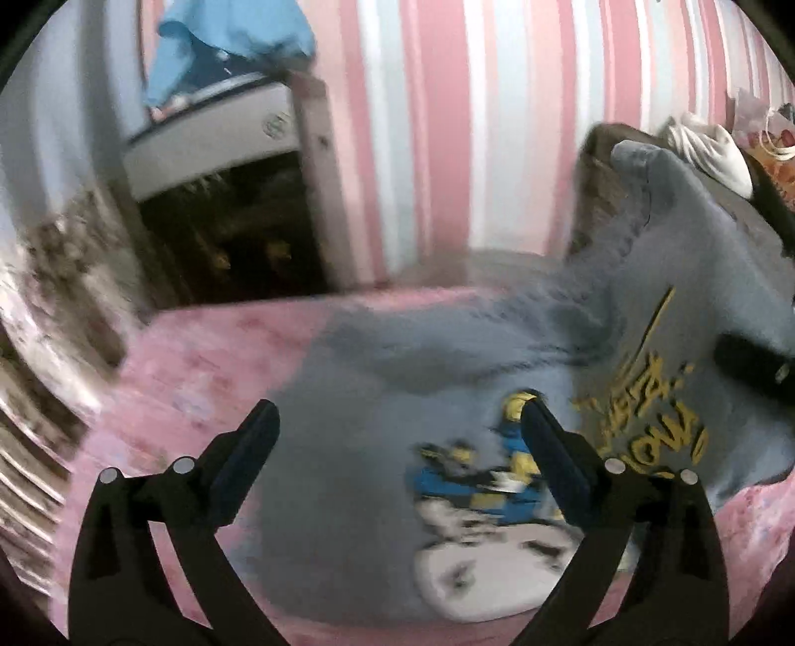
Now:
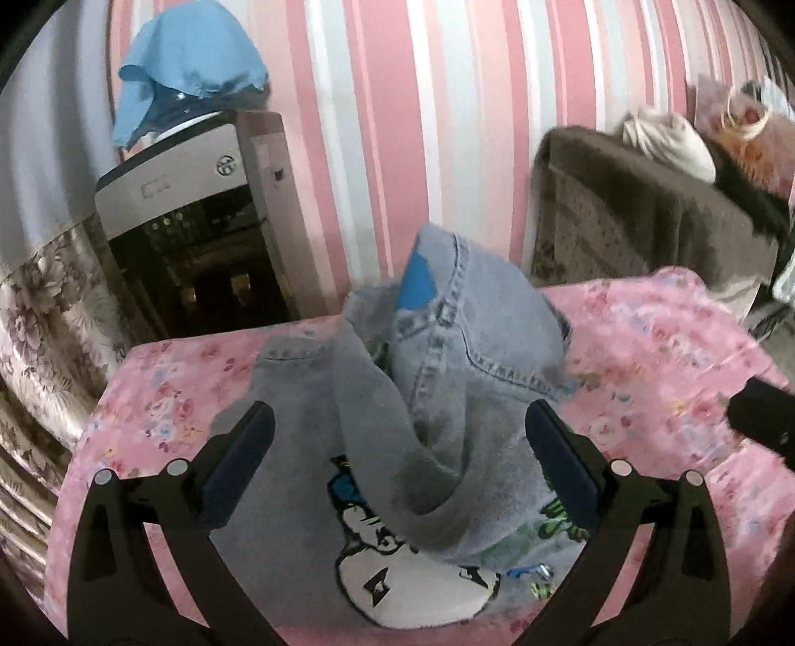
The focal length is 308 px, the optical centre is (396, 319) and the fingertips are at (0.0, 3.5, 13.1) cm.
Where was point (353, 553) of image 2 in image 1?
[429, 545]
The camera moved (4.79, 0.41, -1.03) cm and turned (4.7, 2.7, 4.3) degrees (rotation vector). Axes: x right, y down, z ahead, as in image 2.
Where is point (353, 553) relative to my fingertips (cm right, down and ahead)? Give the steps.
Same point in image 1: (429, 545)
Lens distortion: too large to triangulate
Depth by eye ≈ 14.4 cm
Right of the camera ≈ -2.6 cm
Down from the camera ≈ 14.1 cm
Offset = (right, down, depth) - fingertips = (-2.6, 14.1, 14.4) - (0.0, 3.5, 13.1) = (-2.6, 10.6, 1.3) cm
Between the fingers? no
